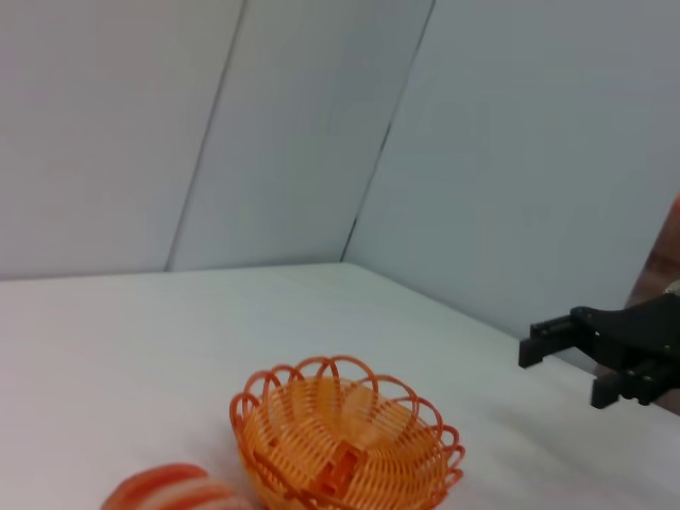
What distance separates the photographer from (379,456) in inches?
14.62

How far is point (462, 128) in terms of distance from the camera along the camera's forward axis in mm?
889

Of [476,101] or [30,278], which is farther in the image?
[476,101]

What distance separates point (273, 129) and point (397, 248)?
1.032 feet

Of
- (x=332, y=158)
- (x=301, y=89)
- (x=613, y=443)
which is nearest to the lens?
(x=613, y=443)

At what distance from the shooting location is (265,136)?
2.249 feet

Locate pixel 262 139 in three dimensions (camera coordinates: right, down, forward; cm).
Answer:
(-7.4, -12.5, 68.4)

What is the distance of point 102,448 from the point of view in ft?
1.085

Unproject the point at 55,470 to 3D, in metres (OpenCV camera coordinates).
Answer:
(-0.129, 0.099, 0.303)

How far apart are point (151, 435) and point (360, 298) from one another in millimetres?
453

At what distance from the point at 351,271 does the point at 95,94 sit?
485 mm

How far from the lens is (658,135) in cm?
78.3

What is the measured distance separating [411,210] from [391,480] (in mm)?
610

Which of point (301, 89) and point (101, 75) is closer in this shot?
point (101, 75)

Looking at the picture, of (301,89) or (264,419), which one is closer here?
(264,419)

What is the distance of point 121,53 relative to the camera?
49.6 cm

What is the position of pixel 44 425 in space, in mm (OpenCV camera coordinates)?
(-147, 86, 333)

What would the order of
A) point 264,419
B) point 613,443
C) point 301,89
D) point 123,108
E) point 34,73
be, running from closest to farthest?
point 264,419, point 34,73, point 123,108, point 613,443, point 301,89

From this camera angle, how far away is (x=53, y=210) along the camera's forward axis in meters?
0.498

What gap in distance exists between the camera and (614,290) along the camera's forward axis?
0.809m

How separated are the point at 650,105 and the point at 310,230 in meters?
0.440

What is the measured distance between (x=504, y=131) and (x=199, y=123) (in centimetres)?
44.3

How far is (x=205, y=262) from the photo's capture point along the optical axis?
0.683 metres
